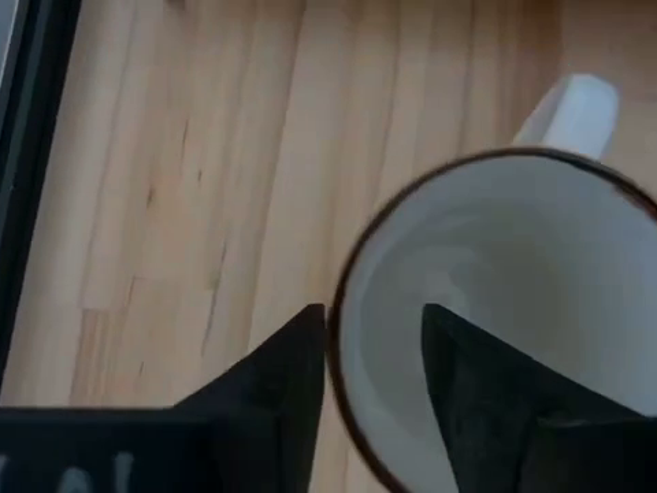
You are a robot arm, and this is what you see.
Query: pointing line of jaws within 1 inch of the cream mug at (530,315)
Format: JSON
Result: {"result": false}
Query: In this picture, how far from the camera is the cream mug at (530,315) in inches? A rough figure will do. Format: JSON
Result: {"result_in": 5}
